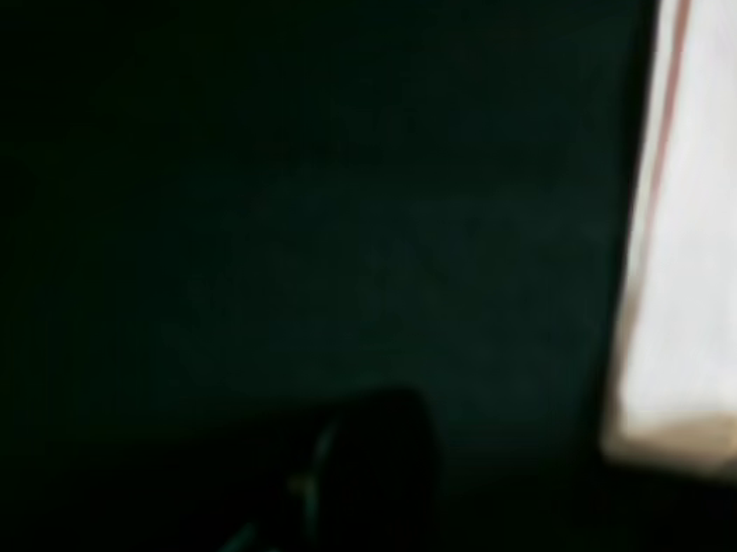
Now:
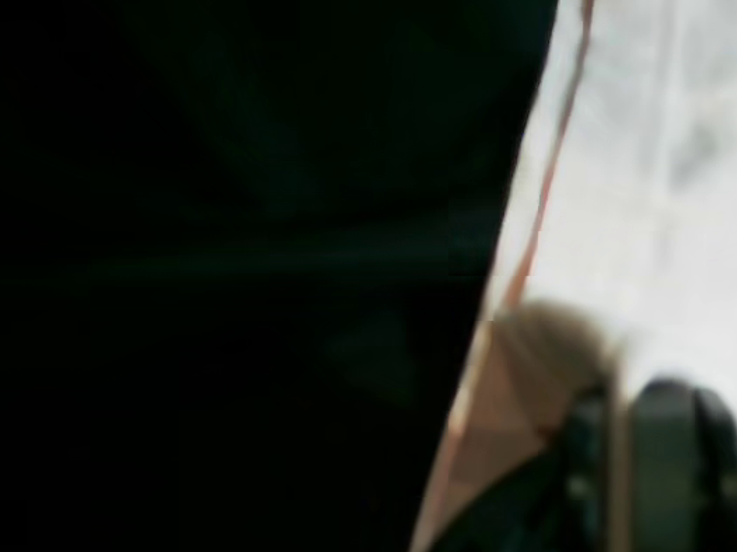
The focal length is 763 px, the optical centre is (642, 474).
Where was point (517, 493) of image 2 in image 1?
on the gripper
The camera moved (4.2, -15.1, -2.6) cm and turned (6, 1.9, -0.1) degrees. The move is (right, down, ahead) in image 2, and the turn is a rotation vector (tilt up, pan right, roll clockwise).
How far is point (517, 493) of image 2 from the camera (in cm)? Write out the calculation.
In image 1: it moves with the camera, so can't triangulate
Estimated depth ≈ 9.5 cm
